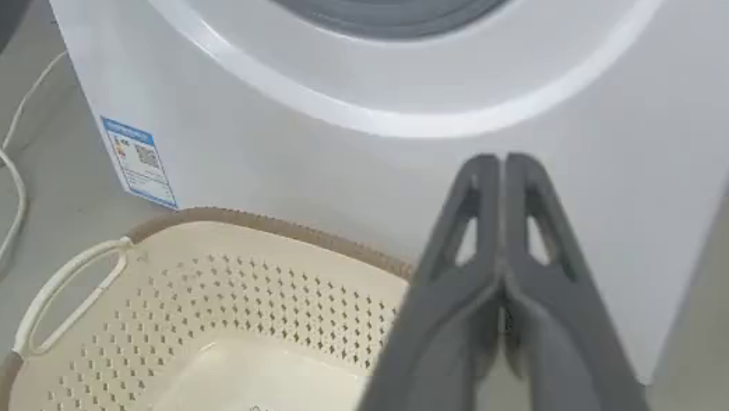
In this photo, does pixel column 609, row 45 lie less than 880 mm from the point the shot was taken from?
Yes.
From pixel column 62, row 404, how far is pixel column 633, row 186, in millimetres? No need to be exact.
~463 mm.
What's the distance from my viewpoint to pixel column 243, row 221, in millimetres? No need to be exact.
~621 mm.
Depth estimate for pixel column 90, row 397, please. Use millimetres. No need to be exact.
~611 mm.
Pixel column 633, row 186: less than 260 mm from camera?
No.
Estimate the distance from the camera to pixel column 363, row 169. Use millimetres. No need to be exact.
~597 mm.
